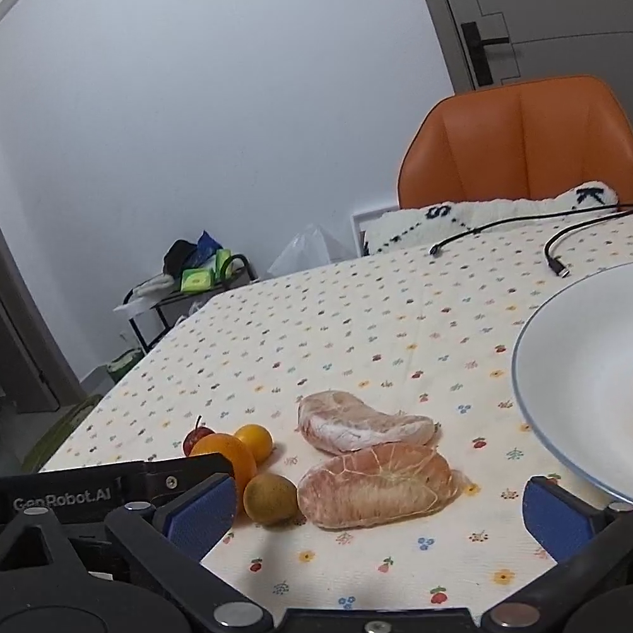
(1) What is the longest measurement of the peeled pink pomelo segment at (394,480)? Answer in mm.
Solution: ~73 mm
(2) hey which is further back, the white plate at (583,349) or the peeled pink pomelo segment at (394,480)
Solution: the white plate
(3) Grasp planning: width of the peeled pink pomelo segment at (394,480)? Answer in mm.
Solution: ~35 mm
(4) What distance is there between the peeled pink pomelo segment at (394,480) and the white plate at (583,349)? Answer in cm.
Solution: ~12.4 cm
